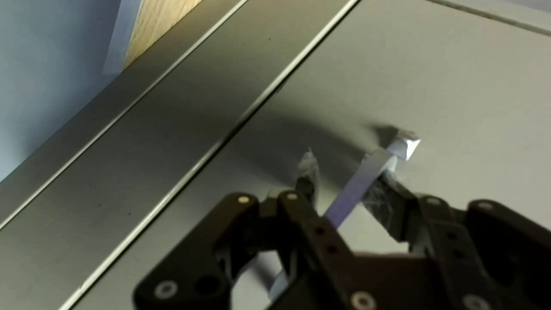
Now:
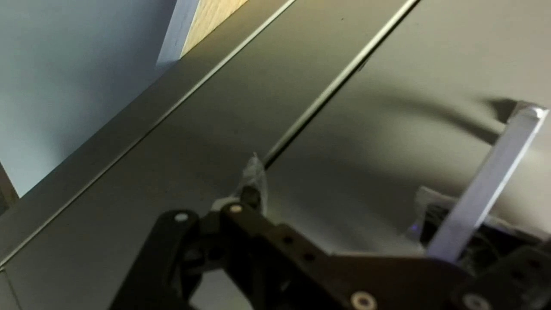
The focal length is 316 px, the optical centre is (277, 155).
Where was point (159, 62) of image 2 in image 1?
[103, 75]
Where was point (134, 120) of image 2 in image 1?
[77, 133]
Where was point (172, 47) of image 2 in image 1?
[114, 60]
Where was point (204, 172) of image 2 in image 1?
[135, 186]
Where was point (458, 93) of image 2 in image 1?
[352, 119]
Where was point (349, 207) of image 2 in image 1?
hidden
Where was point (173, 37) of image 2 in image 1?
[115, 50]
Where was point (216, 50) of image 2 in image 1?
[155, 65]
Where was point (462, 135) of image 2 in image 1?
[348, 159]
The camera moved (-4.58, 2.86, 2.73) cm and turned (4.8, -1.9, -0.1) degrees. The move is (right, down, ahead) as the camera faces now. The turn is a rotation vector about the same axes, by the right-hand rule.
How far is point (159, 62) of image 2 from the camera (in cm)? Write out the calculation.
In image 1: (103, 75)
Lens distortion: small
Corrected for the turn = (103, 75) rotated by (-4.8, 1.9, 0.1) degrees = (119, 103)
Parallax in y = 103 − 62 = 41 px
Pixels from centre = 103 − 155 = -52 px
Depth = (focal length × move down − pixels from centre × move ahead) ÷ parallax = (316 × 2.86 − (-52) × 2.73) ÷ 41 = (903.76 − (-141.96)) ÷ 41 = 1045.72 ÷ 41 = 25.5 cm
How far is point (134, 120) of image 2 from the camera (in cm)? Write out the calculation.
In image 1: (77, 133)
Lens distortion: small
Corrected for the turn = (77, 133) rotated by (-4.8, 1.9, 0.1) degrees = (92, 159)
Parallax in x = 92 − 134 = -42 px
Pixels from centre = 92 − 277 = -185 px
Depth = (focal length × move right − pixels from centre × move ahead) ÷ parallax = (316 × (-4.58) − (-185) × 2.73) ÷ (-42) = (-1447.28 − (-505.05)) ÷ (-42) = -942.23 ÷ (-42) = 22.4 cm
